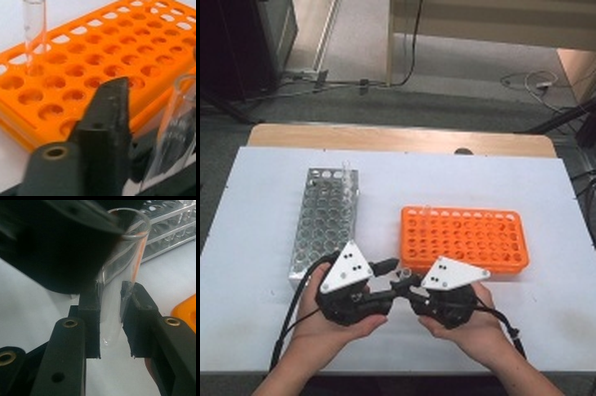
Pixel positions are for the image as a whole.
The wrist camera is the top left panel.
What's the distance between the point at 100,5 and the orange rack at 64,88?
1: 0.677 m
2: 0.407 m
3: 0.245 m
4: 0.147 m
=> 3
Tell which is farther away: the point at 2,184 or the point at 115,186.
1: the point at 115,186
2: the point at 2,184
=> 2
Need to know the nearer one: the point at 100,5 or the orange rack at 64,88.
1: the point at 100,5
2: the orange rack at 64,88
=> 2
